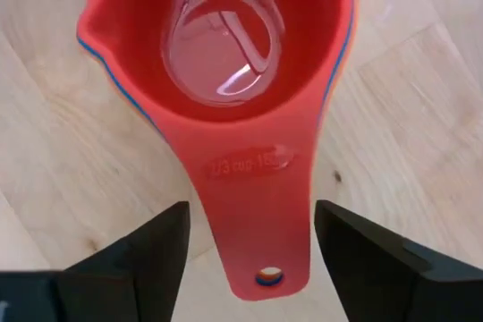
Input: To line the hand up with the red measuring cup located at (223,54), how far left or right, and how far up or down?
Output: Left by 0.011m and up by 0.056m
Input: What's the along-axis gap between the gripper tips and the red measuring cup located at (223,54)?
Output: 0.034m
